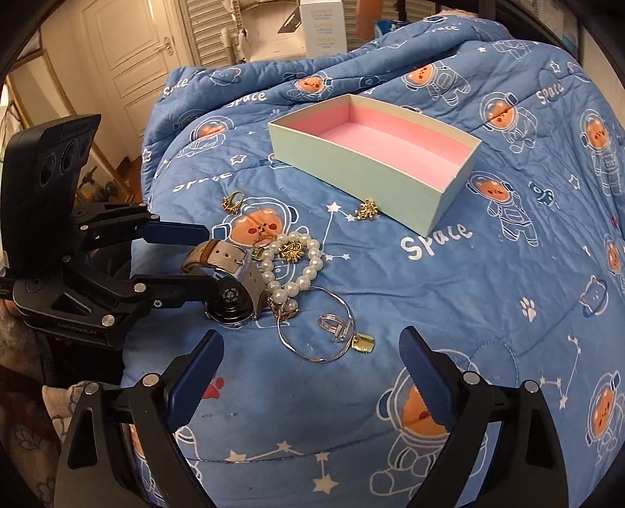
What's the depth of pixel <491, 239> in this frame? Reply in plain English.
The distance between the lens and pixel <491, 239> is 17.5 centimetres.
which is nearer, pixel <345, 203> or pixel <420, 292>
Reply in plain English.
Looking at pixel <345, 203> and pixel <420, 292>, the camera sits closer to pixel <420, 292>.
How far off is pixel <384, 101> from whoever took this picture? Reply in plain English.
Pixel <384, 101> sits 33.0 centimetres from the camera.
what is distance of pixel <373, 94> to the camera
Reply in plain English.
The distance from the camera to pixel <373, 94> comes out to 33.1 centimetres.
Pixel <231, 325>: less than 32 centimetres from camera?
yes
